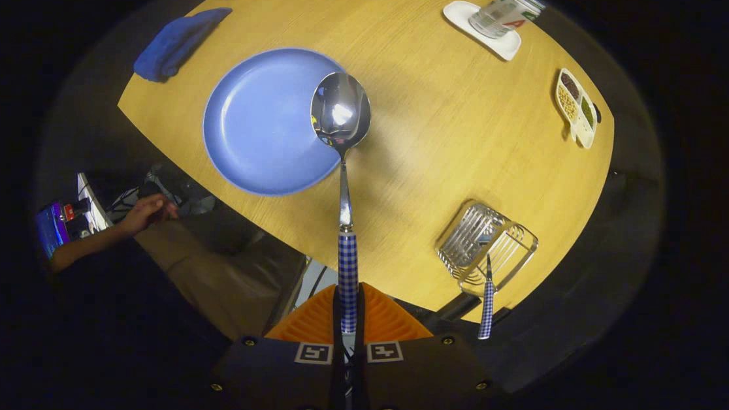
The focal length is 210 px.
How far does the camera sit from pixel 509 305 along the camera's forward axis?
1.084 feet

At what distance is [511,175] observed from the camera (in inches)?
10.01

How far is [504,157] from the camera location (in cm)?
24.6

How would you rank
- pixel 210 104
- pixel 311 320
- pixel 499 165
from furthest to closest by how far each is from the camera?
pixel 499 165, pixel 210 104, pixel 311 320

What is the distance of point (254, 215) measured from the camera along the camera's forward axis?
0.26 meters

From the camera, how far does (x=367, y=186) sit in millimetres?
254

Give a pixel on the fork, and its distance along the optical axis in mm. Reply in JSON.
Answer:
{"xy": [487, 299], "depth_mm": 194}

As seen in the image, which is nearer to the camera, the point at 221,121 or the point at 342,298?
the point at 342,298

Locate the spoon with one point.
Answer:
[341,113]

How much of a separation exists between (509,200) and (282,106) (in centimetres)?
33.7

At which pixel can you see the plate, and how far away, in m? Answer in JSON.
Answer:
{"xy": [254, 122], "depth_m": 0.213}

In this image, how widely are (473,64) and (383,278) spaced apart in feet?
1.24

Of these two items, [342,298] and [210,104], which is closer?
[342,298]

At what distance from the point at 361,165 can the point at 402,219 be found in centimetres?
9.3

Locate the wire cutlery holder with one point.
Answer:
(483,247)

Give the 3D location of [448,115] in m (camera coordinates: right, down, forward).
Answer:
(0.105, -0.125, 0.228)

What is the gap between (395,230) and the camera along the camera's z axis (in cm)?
27.4

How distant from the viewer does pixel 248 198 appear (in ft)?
0.83

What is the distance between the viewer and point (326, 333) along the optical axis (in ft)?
0.28

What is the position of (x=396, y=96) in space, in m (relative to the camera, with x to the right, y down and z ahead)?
(0.040, -0.145, 0.219)

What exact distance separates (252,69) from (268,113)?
0.07 metres
